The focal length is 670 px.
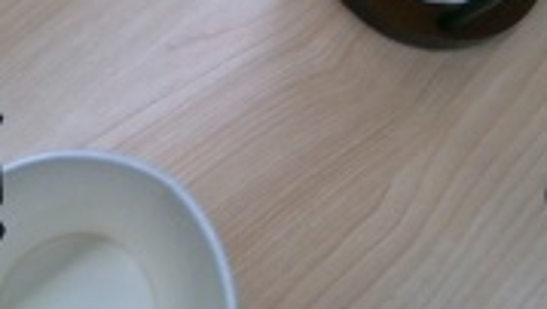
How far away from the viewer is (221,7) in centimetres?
26.5

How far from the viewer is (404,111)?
0.901 ft

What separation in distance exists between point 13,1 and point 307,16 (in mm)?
118

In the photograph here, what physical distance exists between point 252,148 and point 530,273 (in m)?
0.118

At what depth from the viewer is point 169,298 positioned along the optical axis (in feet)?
0.726

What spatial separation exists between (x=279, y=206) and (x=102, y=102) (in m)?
0.077

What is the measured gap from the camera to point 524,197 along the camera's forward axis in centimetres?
27.9

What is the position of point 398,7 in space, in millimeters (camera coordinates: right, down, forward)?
(50, -60, 269)

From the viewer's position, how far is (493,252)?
0.888ft

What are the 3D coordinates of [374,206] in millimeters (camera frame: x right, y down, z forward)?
(38, 19, 262)

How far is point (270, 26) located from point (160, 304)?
11.6 cm

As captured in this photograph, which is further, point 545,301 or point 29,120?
point 545,301

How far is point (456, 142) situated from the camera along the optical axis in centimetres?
27.7

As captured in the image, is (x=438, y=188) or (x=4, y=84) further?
(x=438, y=188)

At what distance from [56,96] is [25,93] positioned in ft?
0.037

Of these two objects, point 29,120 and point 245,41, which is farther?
point 245,41

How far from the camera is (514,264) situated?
272 mm

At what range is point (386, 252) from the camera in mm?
260

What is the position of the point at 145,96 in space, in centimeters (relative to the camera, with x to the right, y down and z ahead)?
(-4.9, -2.2, 25.0)

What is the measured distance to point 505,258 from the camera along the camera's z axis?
27.2cm

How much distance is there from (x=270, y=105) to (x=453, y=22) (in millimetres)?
80
